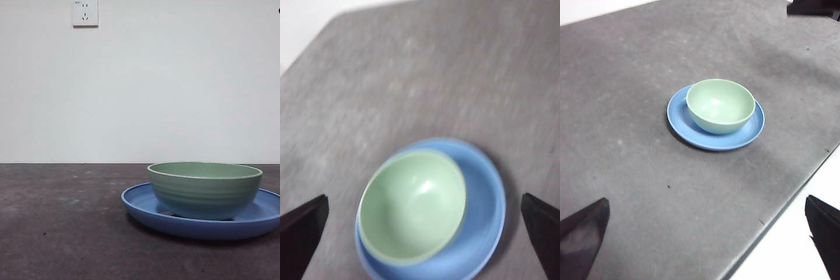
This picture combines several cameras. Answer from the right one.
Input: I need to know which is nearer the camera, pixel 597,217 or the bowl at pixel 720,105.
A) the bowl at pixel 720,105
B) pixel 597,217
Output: B) pixel 597,217
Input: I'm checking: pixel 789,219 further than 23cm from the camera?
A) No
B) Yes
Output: B) Yes
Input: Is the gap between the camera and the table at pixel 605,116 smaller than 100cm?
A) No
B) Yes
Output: B) Yes
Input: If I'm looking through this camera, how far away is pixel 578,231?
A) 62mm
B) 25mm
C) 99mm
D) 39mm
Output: C) 99mm
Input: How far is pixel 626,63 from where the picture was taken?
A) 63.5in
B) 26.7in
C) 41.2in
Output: B) 26.7in
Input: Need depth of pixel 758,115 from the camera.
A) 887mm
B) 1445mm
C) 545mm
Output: C) 545mm
